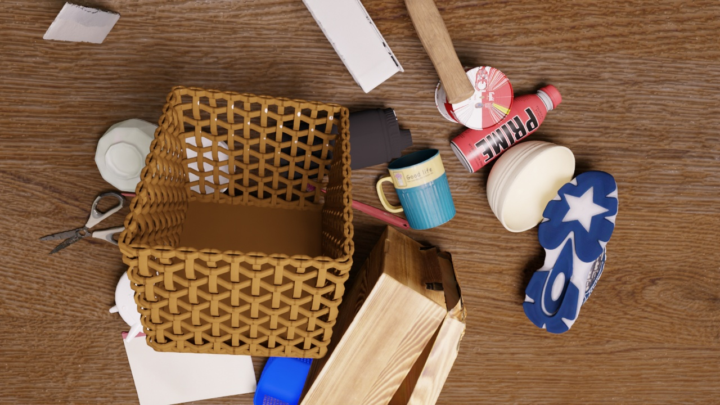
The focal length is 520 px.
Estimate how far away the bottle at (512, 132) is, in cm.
80.6
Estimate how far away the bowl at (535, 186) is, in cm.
81.0
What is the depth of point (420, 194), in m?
0.78
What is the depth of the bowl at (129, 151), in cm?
78.8
